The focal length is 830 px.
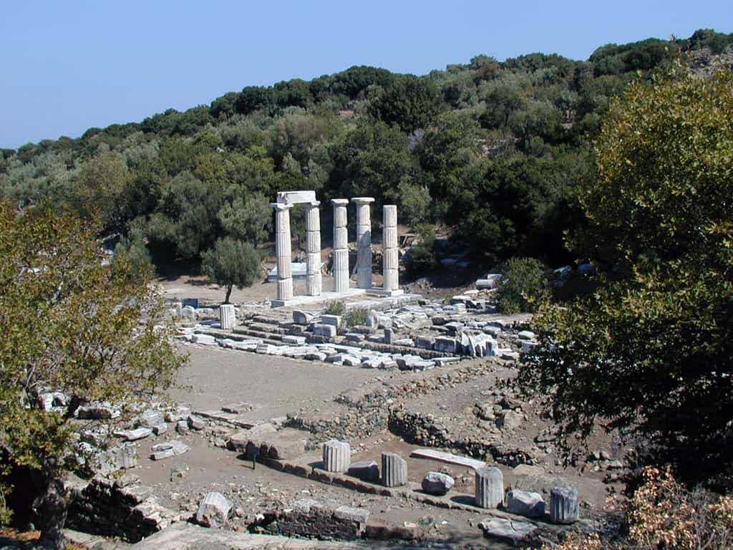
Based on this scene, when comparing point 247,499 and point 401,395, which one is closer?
point 247,499

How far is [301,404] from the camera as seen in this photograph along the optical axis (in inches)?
820

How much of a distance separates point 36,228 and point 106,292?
5.69 feet

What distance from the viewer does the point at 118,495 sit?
1379 centimetres

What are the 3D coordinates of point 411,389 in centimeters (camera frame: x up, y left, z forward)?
(-281, -111, 2036)

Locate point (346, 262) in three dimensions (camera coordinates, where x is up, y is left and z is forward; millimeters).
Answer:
(545, 856, 36219)

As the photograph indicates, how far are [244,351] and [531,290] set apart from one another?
33.6ft

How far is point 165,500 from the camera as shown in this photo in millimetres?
14609

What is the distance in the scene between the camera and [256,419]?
19.7 m

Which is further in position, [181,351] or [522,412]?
[181,351]

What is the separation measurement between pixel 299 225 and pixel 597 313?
123 feet

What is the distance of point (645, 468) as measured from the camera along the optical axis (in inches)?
306

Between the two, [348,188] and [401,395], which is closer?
[401,395]

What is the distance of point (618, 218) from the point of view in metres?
11.2

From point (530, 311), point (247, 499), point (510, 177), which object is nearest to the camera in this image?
point (247, 499)

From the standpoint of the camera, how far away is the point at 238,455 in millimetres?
17484

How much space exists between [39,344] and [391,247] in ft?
81.5

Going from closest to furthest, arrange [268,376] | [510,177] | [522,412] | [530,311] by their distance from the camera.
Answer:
[522,412] → [268,376] → [530,311] → [510,177]

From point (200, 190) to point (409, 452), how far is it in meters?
33.9

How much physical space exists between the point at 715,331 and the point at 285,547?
6275 millimetres

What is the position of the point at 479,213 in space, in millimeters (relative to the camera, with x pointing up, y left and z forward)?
(2840, -5171, 38219)

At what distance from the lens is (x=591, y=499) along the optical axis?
546 inches

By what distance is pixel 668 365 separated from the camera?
944 cm
